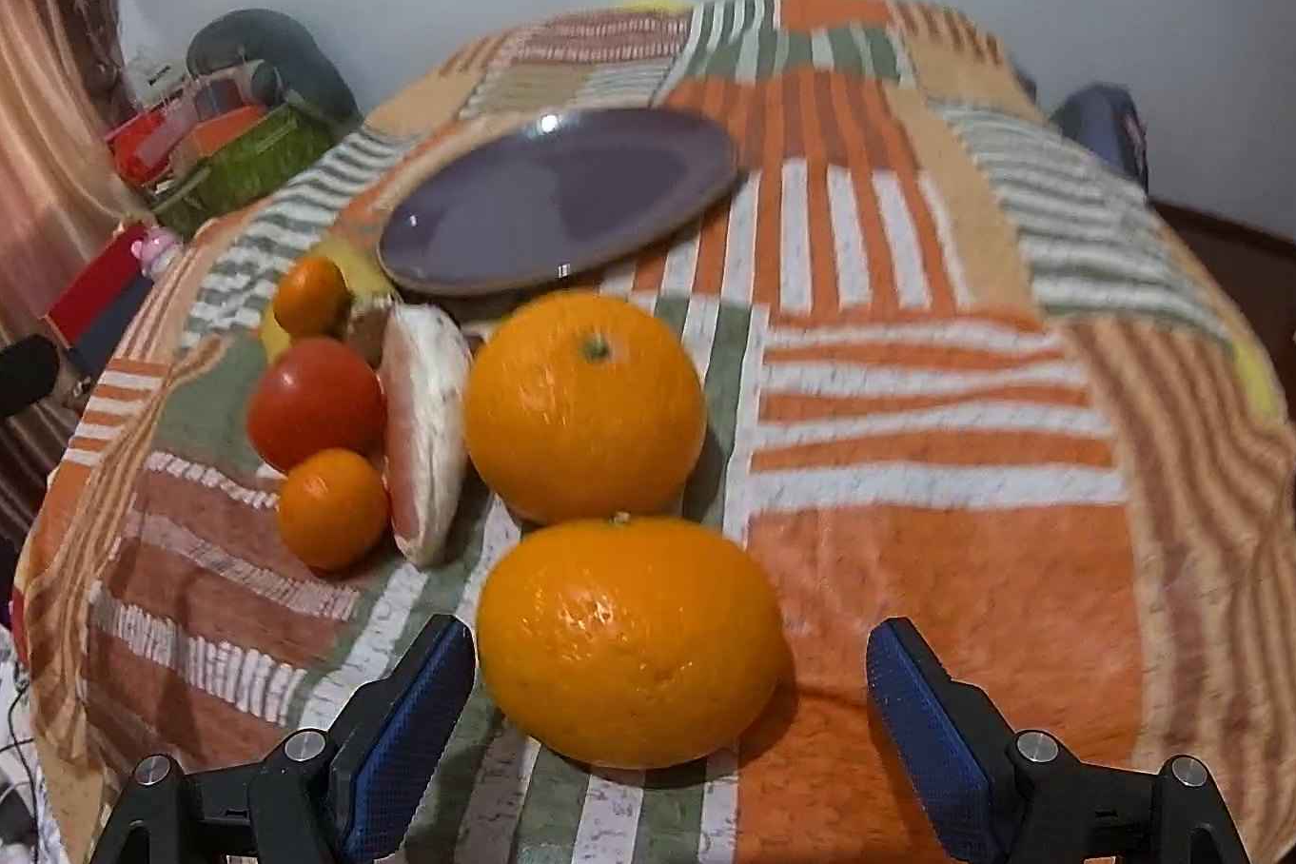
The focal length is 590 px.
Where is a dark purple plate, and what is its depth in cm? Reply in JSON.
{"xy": [565, 195], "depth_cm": 24.8}
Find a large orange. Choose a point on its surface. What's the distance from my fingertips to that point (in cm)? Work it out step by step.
Where the fingertips would meet: at (672, 639), depth: about 12.9 cm
Large orange: at (586, 402), depth: about 12.2 cm
Forward = object depth - fingertip depth = 12.2 - 12.9 = -0.7 cm
Right of the fingertips: about -1.8 cm
Down from the fingertips: about -5.2 cm
Straight-line distance = sqrt(forward^2 + right^2 + down^2) = sqrt((-0.7)^2 + (-1.8)^2 + (-5.2)^2) = 5.5 cm
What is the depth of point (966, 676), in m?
0.110
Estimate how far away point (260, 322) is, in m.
0.248
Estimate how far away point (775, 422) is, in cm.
15.9
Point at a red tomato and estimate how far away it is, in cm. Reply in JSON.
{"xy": [316, 398], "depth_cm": 14.1}
